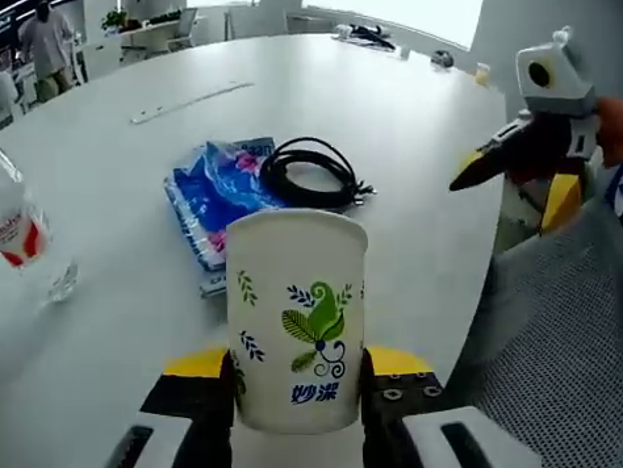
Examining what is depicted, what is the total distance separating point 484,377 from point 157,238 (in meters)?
0.33

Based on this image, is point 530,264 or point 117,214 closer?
point 530,264

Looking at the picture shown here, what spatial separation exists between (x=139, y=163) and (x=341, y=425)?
378 millimetres

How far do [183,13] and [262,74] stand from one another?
2.92 meters

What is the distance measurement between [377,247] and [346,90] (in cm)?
47.2

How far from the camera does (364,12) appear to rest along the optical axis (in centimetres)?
196.7

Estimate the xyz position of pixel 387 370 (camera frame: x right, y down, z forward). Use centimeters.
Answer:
(2.7, 4.9, 8.8)

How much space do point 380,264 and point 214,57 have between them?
2.850ft

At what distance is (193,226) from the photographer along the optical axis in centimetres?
23.5

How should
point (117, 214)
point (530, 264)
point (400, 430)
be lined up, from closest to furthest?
point (400, 430)
point (530, 264)
point (117, 214)

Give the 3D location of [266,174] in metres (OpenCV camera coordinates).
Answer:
(-0.050, -0.066, 0.297)

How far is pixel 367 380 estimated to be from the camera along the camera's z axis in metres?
0.09

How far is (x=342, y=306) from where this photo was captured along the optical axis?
9.4cm

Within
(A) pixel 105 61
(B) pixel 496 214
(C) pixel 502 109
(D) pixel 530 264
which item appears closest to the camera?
(D) pixel 530 264

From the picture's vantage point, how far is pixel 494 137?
0.22 meters

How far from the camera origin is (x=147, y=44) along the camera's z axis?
2555mm

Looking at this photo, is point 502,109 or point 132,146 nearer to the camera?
point 132,146

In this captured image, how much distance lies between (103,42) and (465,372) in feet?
11.65

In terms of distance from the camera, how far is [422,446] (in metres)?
0.05

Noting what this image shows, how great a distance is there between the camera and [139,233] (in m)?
0.24

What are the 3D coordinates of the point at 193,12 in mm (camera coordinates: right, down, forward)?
(-1252, -2427, 2097)

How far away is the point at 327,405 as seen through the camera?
8.5 cm

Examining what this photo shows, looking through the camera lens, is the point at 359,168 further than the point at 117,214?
Yes
